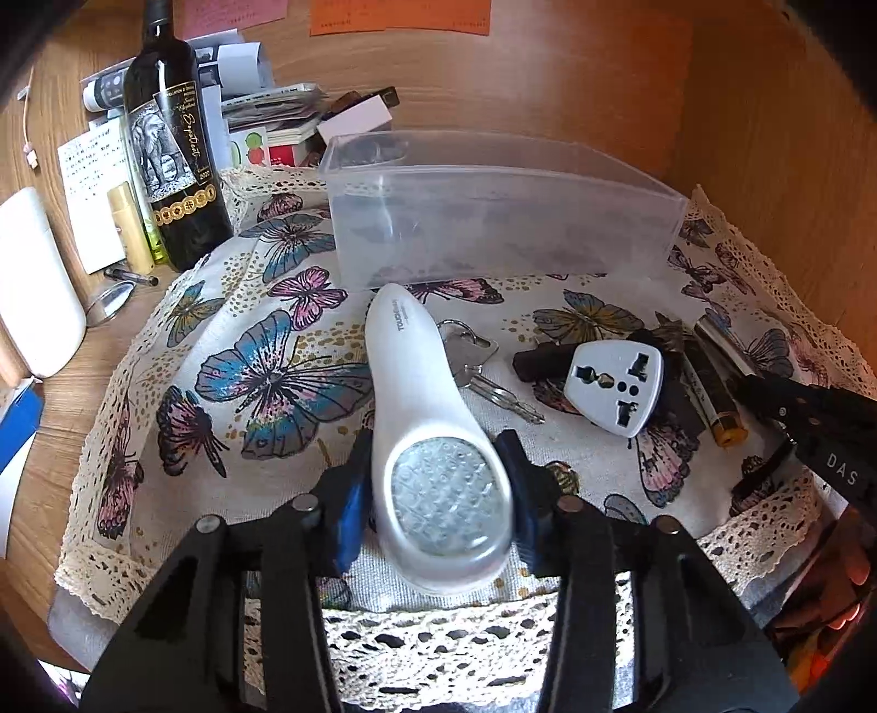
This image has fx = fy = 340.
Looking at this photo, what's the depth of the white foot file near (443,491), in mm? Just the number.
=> 87
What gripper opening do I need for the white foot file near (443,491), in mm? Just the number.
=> 33
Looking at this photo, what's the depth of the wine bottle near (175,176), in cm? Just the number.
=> 17.3
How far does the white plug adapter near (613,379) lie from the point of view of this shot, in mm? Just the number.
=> 116
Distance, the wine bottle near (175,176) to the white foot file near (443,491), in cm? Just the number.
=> 28.3
